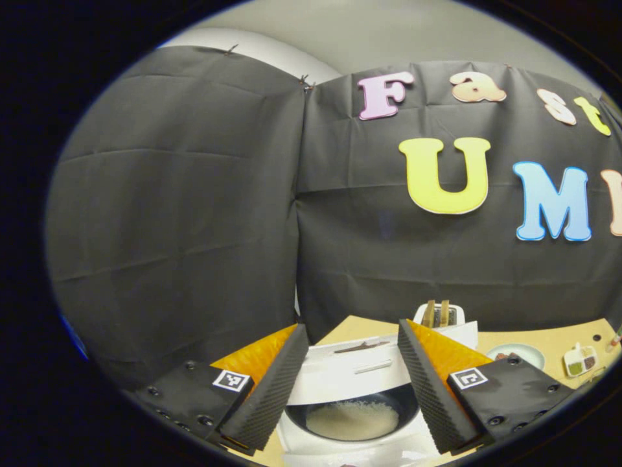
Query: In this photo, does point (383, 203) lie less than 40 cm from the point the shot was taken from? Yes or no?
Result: no
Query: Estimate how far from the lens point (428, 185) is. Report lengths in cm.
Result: About 62.7 cm from the camera.
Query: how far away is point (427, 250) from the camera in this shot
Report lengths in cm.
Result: The depth is 63.8 cm.
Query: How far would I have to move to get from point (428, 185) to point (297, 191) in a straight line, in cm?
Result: Around 65.1 cm.
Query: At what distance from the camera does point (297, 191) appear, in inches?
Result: Depth: 41.8 in.
